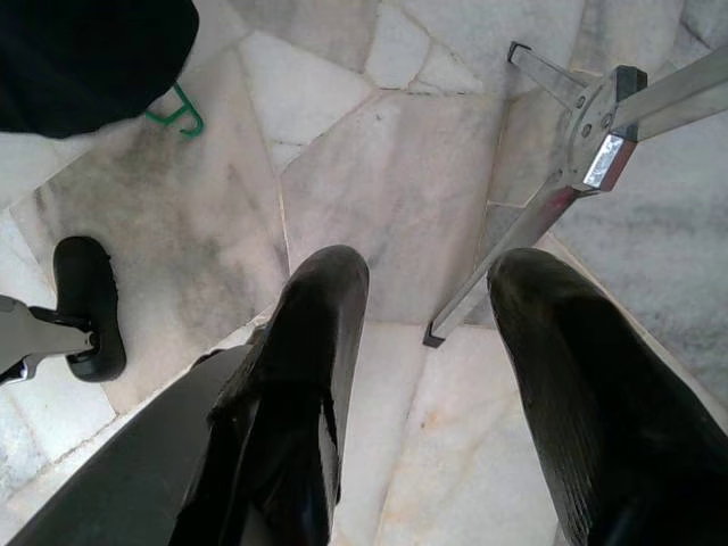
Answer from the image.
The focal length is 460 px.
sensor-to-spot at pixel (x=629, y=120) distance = 11.5 inches
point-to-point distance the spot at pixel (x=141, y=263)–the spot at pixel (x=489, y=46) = 22.4 inches
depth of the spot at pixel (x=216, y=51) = 24.4 inches
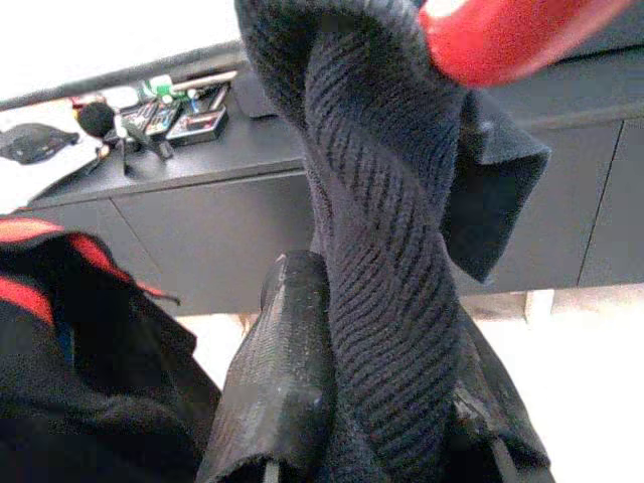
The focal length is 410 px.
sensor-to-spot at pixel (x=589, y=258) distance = 26.4 inches
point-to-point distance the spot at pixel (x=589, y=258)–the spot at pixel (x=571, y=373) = 11.9 inches
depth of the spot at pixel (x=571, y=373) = 32.9 inches
